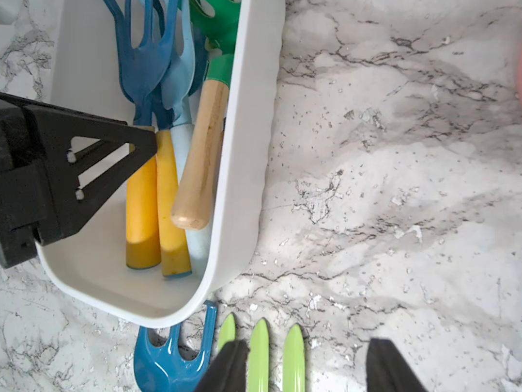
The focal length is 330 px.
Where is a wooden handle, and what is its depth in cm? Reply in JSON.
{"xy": [191, 214], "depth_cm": 18.5}
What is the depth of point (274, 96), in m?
0.24
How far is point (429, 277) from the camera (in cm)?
19.2
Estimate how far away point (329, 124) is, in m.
0.22
